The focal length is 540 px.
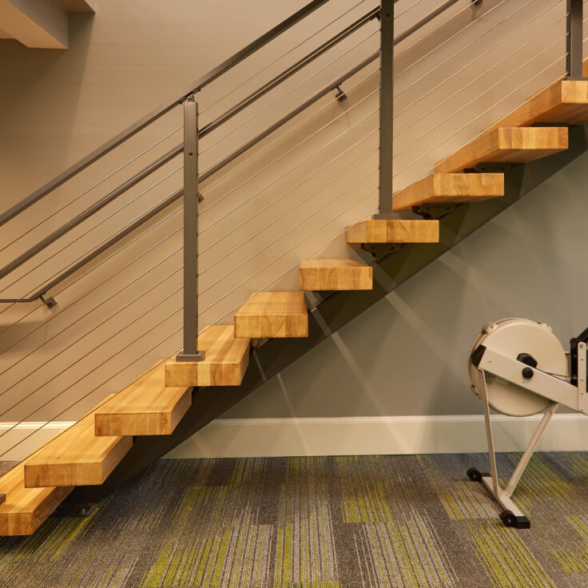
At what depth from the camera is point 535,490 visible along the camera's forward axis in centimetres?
249

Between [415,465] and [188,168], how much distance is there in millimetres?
1883

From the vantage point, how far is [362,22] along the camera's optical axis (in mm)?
2375

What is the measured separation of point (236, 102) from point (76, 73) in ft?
2.79

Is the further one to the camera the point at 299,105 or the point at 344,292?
the point at 299,105

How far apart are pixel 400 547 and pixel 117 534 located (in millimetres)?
1107

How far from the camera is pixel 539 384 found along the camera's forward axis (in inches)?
91.7

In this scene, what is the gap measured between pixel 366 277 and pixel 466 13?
1846mm

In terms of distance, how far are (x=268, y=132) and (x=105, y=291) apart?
1.20 meters

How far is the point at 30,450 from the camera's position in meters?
2.95

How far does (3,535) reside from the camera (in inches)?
79.1

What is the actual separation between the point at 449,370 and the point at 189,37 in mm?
2268

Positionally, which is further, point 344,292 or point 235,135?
point 235,135

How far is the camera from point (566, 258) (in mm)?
3002

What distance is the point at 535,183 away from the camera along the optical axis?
8.00 ft

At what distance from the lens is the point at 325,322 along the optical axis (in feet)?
7.86

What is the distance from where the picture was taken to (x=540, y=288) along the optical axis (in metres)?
3.01

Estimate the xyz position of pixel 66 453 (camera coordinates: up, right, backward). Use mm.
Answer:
(-578, -824, -1967)

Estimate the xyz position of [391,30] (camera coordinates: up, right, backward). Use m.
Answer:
(1.01, 0.38, -2.09)

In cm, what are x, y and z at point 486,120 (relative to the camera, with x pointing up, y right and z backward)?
(94, 104, -293)

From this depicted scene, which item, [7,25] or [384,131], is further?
[7,25]
